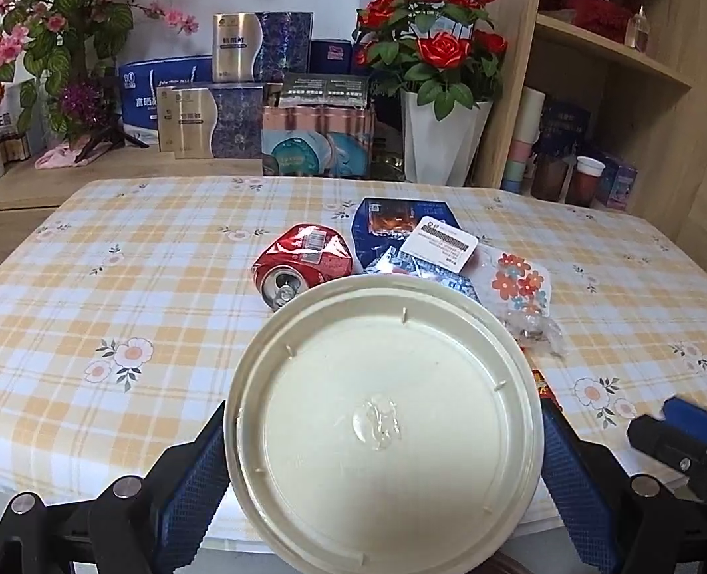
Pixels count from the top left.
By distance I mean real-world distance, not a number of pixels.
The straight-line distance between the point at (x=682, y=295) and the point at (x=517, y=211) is 0.325 m.
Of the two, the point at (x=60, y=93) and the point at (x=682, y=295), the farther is the point at (x=60, y=93).
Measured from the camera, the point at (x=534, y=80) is 0.894 m away.
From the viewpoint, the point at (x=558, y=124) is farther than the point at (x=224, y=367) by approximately 0.576 m.
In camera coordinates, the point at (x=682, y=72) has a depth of 0.580 m.
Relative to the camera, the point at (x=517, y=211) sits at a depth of 0.665 m.
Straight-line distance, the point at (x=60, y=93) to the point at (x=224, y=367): 0.960 m.
